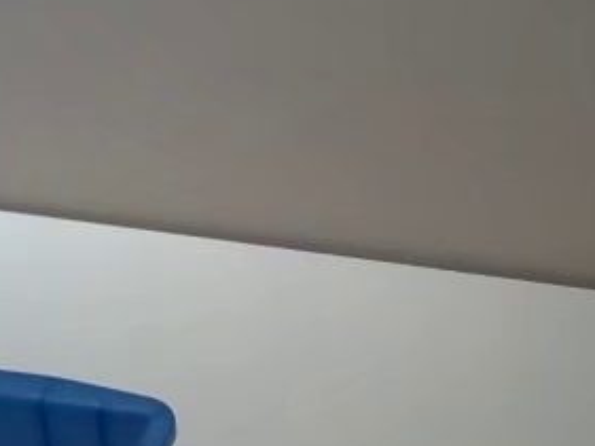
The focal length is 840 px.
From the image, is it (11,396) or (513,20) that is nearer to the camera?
(11,396)

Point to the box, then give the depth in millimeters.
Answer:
[102, 419], 315 millimeters

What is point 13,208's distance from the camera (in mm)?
583

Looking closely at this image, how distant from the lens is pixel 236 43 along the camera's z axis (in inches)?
19.67

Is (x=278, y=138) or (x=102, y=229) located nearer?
(x=278, y=138)

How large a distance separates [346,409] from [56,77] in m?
0.28

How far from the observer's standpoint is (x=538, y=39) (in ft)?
1.52

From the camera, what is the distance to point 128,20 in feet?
1.66

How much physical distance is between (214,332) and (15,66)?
21.0 centimetres

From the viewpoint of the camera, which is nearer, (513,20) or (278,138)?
(513,20)

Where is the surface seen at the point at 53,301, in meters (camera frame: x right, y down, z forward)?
(-0.139, 0.046, 0.490)

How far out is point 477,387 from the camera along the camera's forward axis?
43.8cm

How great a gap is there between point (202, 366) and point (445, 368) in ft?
0.43

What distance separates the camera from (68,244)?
0.54 m

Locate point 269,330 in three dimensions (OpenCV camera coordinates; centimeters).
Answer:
(-1.5, 6.2, 47.4)

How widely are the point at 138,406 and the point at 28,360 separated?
155 mm

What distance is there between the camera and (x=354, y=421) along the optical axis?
413mm

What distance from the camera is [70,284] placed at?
50.5cm
